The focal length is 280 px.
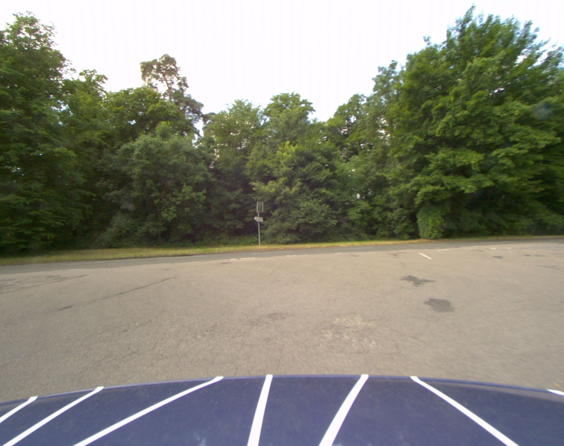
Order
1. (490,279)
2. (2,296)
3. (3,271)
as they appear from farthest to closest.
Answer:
(3,271), (2,296), (490,279)

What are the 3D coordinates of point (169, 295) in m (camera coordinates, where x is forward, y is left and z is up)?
(7.60, 3.12, -1.99)

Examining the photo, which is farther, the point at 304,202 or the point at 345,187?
the point at 345,187

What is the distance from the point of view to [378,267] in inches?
441

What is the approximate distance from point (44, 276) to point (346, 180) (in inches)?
1148

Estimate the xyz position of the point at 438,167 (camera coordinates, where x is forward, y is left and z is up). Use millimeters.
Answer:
(24049, -12794, 4526)

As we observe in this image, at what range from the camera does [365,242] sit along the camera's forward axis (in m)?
27.9

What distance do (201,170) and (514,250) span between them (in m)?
24.6

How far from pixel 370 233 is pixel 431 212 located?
10.1 meters

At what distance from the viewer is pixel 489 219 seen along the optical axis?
29.4 meters

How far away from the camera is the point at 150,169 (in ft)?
86.4

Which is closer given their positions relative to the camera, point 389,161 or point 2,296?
point 2,296

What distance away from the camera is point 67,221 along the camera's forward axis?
25.5 m

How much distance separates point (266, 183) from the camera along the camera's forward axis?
3255 cm

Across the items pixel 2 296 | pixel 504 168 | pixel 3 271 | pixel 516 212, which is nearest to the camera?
pixel 2 296

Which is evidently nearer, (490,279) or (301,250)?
(490,279)

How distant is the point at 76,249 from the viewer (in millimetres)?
25591

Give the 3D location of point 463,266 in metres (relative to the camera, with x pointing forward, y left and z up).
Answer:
(10.73, -6.70, -1.64)

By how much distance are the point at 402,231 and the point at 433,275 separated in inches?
946

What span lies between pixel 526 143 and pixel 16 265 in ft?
121

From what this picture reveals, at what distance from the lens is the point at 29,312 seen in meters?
6.57

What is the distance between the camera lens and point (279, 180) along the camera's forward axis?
108 ft

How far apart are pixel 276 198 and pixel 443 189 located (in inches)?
675
